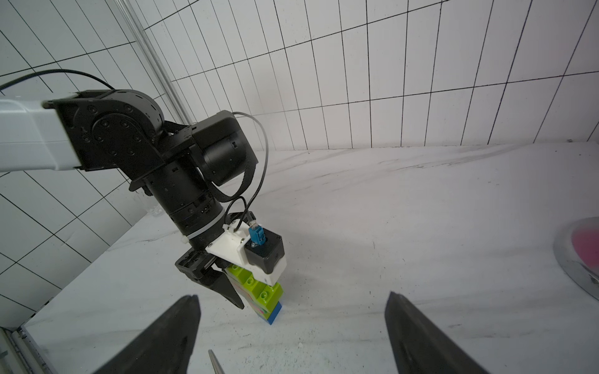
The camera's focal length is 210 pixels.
Q1. Is 0.1 m more than the distance from the fingertips to the green toy block located at x=264, y=296? Answer yes or no.
A1. No.

